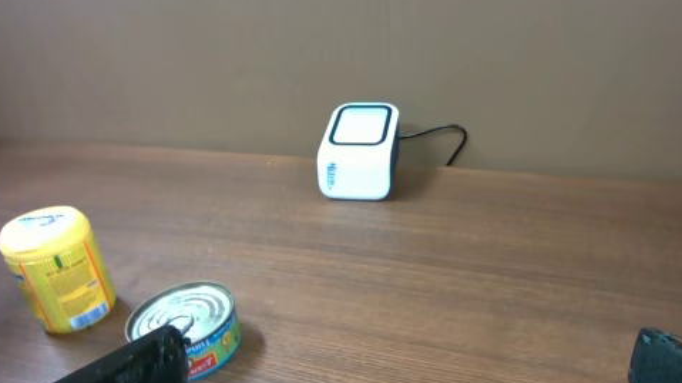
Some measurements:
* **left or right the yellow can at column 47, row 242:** left
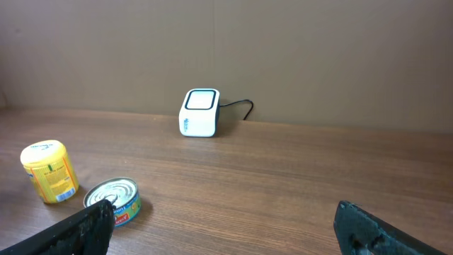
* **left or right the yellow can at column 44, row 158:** left
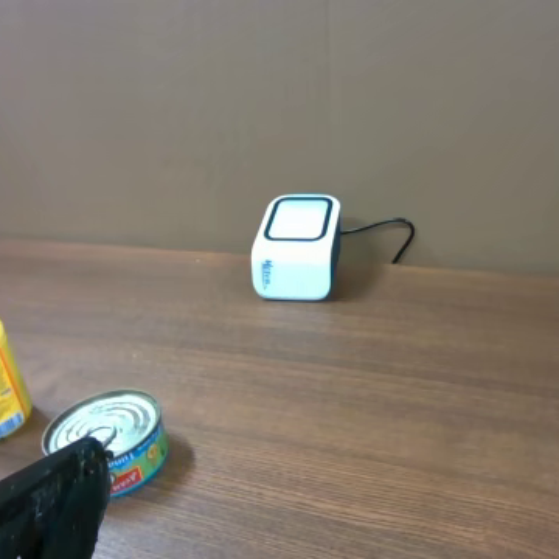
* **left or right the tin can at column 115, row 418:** left
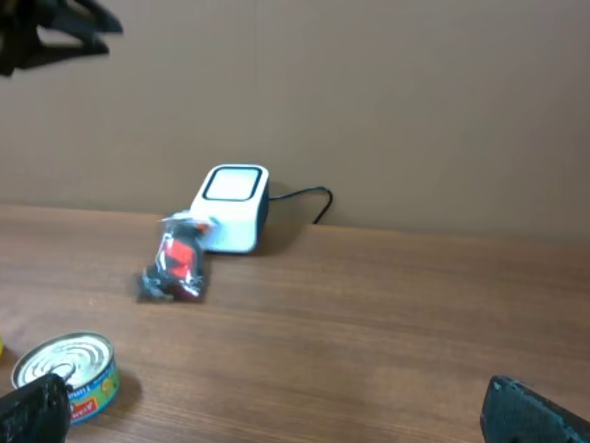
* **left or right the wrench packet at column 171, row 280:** left
